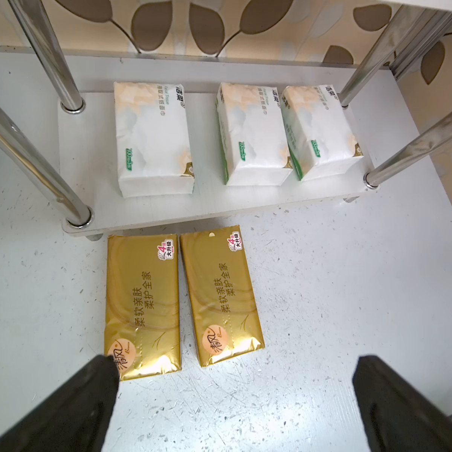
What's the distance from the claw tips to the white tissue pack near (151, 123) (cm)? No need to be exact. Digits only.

29

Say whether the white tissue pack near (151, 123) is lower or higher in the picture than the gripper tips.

higher

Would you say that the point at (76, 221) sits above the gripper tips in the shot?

yes

